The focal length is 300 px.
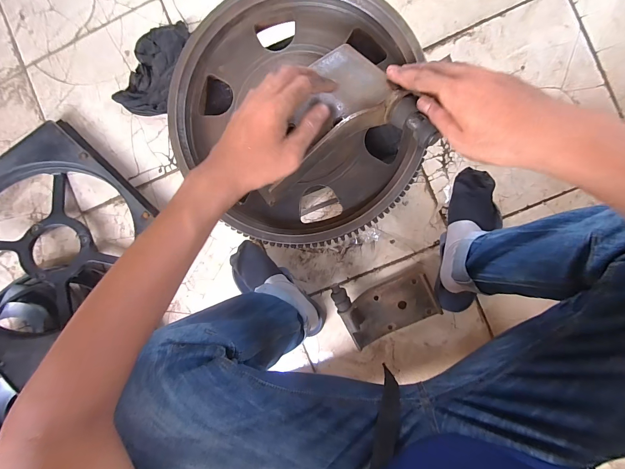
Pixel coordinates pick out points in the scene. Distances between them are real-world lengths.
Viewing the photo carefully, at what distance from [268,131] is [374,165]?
15.7 centimetres

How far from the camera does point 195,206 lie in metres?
0.252

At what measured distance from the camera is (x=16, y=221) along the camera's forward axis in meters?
0.785

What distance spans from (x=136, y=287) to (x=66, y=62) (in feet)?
2.767

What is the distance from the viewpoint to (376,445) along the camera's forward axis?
36.0 cm

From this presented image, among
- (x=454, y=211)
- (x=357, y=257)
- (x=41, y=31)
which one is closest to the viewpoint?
(x=454, y=211)

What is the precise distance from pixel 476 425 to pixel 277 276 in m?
0.418

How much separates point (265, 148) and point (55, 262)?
820mm

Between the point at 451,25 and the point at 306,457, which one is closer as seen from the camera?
the point at 306,457

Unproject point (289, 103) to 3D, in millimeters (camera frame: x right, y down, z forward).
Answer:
(-20, -115, 268)

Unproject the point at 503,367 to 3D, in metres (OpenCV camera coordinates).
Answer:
(0.225, 0.157, 0.358)

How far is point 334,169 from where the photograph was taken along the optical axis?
378 millimetres

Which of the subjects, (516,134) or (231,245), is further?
(231,245)

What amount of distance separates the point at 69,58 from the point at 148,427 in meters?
0.917

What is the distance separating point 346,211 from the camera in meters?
0.380

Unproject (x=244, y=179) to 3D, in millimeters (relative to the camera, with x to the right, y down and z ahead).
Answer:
(-61, -49, 271)

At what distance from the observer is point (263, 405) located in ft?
1.013

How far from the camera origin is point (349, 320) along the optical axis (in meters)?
0.653

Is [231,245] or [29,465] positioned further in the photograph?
[231,245]

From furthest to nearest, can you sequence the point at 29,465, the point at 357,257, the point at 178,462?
the point at 357,257
the point at 178,462
the point at 29,465

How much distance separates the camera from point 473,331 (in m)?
0.669

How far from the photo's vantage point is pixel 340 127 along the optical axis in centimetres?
30.6

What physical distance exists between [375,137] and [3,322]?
101.6cm
